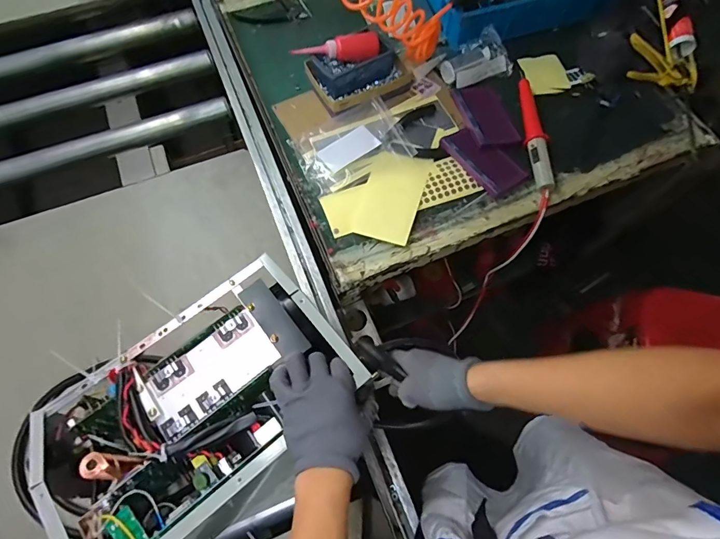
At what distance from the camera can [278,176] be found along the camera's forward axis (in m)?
0.781

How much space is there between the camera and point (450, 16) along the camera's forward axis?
33.34 inches

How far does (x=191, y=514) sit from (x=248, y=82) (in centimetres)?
79.5

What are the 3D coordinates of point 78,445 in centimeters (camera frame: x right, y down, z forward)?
(-35.7, 22.4, 52.4)

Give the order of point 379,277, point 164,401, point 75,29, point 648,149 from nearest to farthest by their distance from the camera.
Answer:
point 164,401 < point 379,277 < point 648,149 < point 75,29

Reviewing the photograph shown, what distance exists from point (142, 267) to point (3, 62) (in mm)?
696

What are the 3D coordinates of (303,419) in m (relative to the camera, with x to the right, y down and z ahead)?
(-0.058, 0.154, 0.425)

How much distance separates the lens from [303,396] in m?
0.431

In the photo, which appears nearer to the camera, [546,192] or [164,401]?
[164,401]

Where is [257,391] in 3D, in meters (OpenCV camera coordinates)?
(-0.123, 0.147, 0.499)

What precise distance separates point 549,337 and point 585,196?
2.845ft

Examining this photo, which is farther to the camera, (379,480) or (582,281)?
(582,281)

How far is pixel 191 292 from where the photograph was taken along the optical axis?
2.248 feet

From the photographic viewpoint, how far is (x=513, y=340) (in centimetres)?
150.6

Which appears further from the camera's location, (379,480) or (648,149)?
(648,149)

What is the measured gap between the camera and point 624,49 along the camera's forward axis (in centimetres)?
82.7

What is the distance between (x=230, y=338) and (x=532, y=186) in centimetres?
56.5

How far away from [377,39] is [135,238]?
572 mm

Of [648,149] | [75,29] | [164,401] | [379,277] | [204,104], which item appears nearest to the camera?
[164,401]

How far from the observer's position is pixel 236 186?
75.5 centimetres

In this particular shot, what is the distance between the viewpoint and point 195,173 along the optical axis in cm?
77.9

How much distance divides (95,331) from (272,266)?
34.3 cm

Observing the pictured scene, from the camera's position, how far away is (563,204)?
75.7 centimetres
